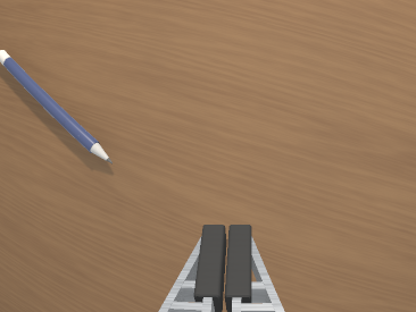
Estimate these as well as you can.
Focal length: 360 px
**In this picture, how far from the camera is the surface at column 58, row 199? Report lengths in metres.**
It's about 0.22 m away.

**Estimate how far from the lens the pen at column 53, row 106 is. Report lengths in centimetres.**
Looks like 21 cm.

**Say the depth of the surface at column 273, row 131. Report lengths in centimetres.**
That's 18 cm.

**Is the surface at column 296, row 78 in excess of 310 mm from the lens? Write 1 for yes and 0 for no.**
0

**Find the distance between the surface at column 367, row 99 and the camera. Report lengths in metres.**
The camera is 0.17 m from the surface at column 367, row 99.

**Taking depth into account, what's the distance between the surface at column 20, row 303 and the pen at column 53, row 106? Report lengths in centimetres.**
15 cm

